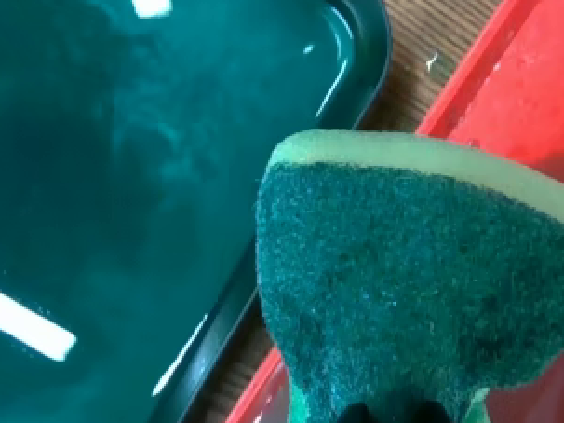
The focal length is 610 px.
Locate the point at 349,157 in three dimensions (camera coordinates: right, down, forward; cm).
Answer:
(1.0, -0.8, 8.8)

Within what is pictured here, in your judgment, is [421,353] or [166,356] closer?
[421,353]

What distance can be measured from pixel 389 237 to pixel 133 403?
187 millimetres

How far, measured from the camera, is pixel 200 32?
0.700ft

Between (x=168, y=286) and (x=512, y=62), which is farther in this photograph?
(x=168, y=286)

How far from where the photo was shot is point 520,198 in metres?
0.087

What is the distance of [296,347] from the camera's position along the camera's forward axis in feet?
0.322

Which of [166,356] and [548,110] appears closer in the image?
[548,110]

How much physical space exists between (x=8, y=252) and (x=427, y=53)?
0.165 m

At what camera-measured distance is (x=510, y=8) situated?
0.623 feet

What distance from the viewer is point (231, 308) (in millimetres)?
231

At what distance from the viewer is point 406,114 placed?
216 mm

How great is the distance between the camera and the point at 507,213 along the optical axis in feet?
0.282

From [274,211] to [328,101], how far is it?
0.418 ft

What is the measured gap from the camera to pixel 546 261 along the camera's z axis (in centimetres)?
8.8

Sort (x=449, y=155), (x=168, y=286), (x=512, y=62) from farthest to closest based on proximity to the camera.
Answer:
(x=168, y=286)
(x=512, y=62)
(x=449, y=155)

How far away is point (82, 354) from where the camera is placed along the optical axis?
0.243 meters

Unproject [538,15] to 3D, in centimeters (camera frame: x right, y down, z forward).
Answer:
(9.1, -7.0, 20.2)

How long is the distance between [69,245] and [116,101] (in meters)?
0.055

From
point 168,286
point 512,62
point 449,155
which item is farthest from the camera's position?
point 168,286

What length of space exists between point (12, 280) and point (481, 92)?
0.598 feet

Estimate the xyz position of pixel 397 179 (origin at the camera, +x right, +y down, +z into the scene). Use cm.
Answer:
(1.7, -0.5, 8.5)
